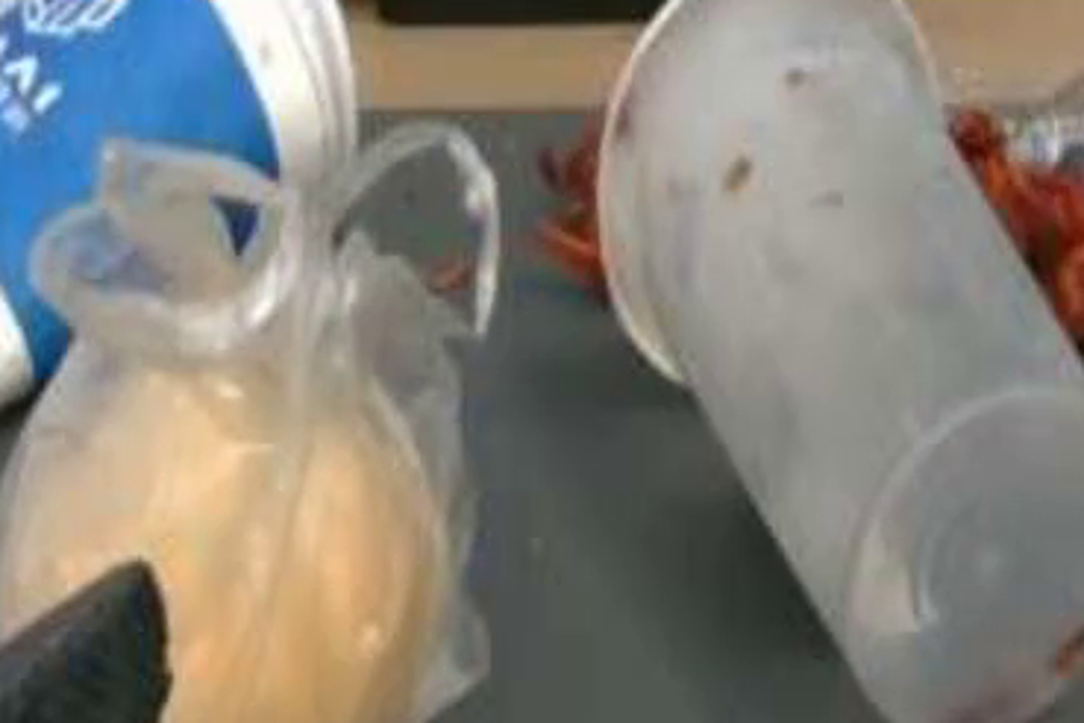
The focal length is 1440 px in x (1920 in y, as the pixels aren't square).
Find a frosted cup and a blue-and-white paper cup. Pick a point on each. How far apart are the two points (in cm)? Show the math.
Frosted cup: at (865, 333), depth ≈ 25.5 cm
Blue-and-white paper cup: at (63, 110), depth ≈ 35.7 cm
Difference across the image ≈ 18.9 cm
Depth difference = 35.7 - 25.5 = 10.2 cm
Straight-line distance = √(difference across the image² + depth difference²) = √(18.9² + 10.2²) = 21.5 cm
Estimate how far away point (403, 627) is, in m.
0.24
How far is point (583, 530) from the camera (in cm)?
32.0
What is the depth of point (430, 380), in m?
0.26
